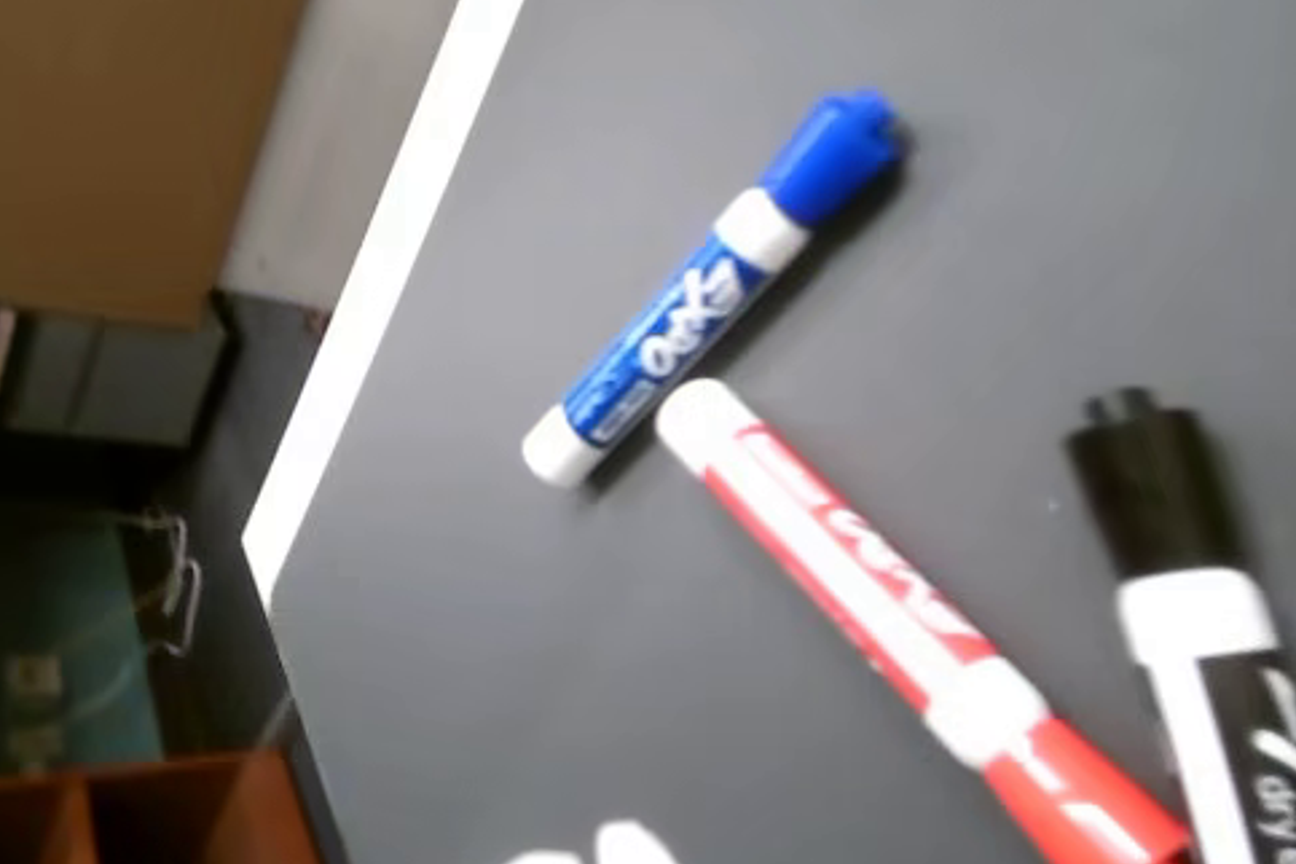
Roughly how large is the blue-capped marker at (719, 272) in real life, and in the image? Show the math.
True span ≈ 12.3 cm
Edge pixels: (530, 469), (884, 102)
Span in the image = √((884 - 530)² + (469 - 102)²) = 510 px
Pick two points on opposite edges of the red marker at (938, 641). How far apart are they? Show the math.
True span ≈ 1.6 cm
Edge pixels: (895, 685), (964, 617)
Span in the image = √((964 - 895)² + (685 - 617)²) = 97 px
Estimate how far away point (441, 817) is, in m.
0.288
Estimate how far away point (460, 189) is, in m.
0.336
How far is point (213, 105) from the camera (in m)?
0.608
